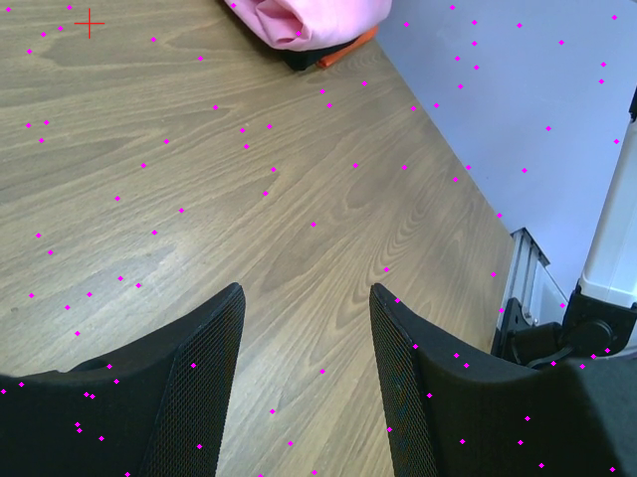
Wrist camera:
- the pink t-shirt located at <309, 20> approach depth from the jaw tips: 0.339 m
